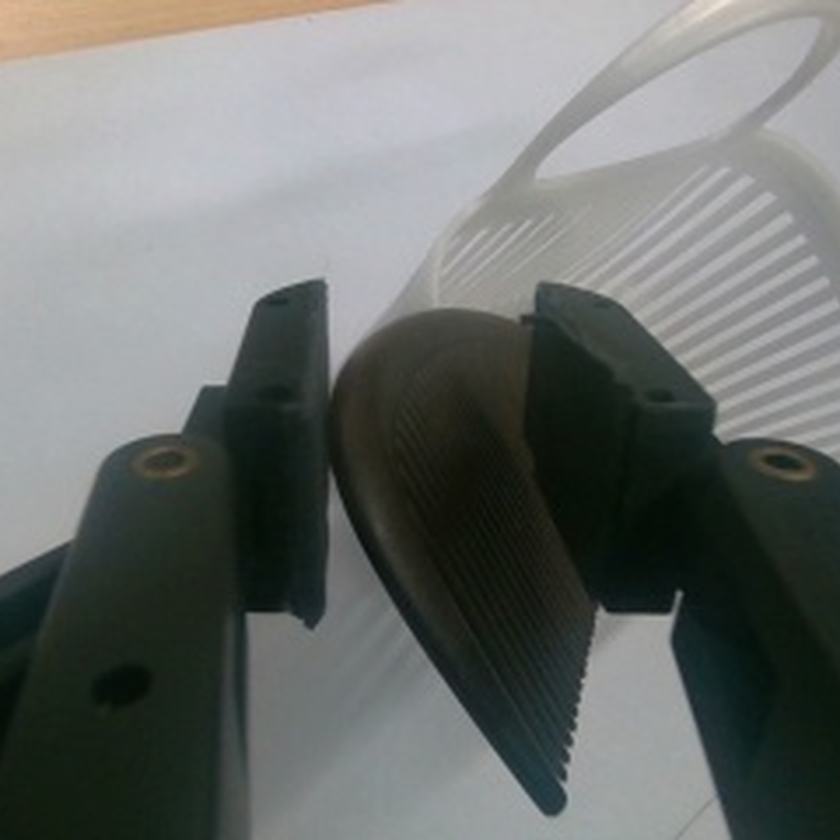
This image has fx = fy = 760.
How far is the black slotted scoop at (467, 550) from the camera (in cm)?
8.8
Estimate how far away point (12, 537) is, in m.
0.186
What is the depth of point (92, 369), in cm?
20.7
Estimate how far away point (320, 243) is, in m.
0.248
